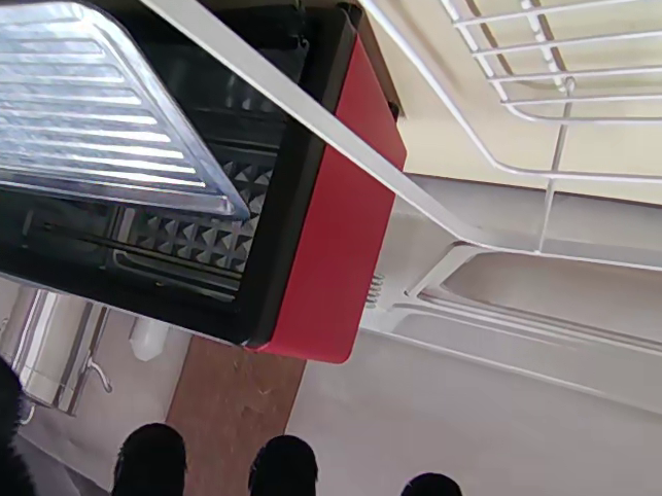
1. Tell me how far it is between the spot at pixel <187, 288> and the spot at pixel <309, 380>. In centimetres, please. Leave out the unit.
31.5
2. Tell me how far it is between the spot at pixel <56, 281> and the spot at pixel <567, 43>. In centimetres, please. Leave out the unit.
29.2
3. Tell me how far it is between the spot at pixel <639, 85> and the spot at pixel <130, 339>. In centimetres, please. Leave out the unit.
56.8
4. In terms of distance from the camera, does the spot at pixel <130, 339> exceed the spot at pixel <187, 288>?
yes
